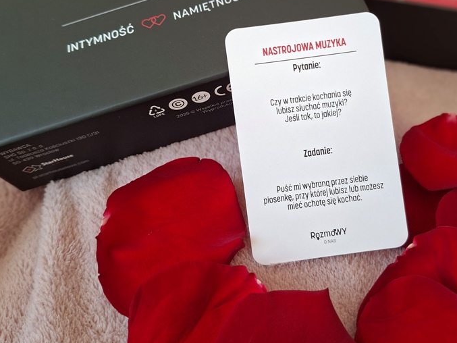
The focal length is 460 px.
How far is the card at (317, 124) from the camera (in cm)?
17.6
